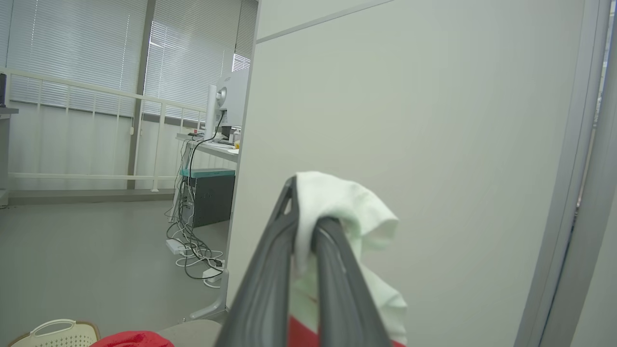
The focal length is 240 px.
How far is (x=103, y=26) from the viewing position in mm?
2298

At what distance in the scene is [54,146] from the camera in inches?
80.51

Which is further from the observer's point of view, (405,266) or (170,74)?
(170,74)

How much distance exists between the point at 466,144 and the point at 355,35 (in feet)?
1.48

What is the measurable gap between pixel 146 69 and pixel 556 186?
3437 millimetres

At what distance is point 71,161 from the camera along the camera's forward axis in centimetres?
231.0

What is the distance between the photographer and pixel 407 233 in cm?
55.5

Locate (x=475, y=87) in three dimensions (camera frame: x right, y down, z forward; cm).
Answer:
(36.0, -17.6, 49.3)

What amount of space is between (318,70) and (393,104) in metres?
0.30

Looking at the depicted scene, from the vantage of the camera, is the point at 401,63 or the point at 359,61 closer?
the point at 401,63

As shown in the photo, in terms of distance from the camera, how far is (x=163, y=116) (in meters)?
2.82

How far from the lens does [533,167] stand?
0.42 meters

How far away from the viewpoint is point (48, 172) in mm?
2190

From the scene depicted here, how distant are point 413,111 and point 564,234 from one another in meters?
0.37

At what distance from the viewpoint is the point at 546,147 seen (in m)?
0.41

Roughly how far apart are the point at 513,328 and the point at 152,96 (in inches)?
134.58

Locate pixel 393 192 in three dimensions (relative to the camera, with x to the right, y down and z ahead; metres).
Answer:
(0.216, 0.055, 0.586)

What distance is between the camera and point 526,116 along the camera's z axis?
431 mm

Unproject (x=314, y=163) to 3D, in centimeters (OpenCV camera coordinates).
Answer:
(2.4, -2.5, 76.1)

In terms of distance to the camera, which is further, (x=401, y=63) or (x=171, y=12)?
(x=171, y=12)

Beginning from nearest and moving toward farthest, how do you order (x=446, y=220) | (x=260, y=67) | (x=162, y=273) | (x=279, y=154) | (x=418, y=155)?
(x=446, y=220)
(x=418, y=155)
(x=279, y=154)
(x=260, y=67)
(x=162, y=273)

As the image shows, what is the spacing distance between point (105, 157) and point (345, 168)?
10.141ft

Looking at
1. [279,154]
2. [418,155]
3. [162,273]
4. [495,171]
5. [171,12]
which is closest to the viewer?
[495,171]
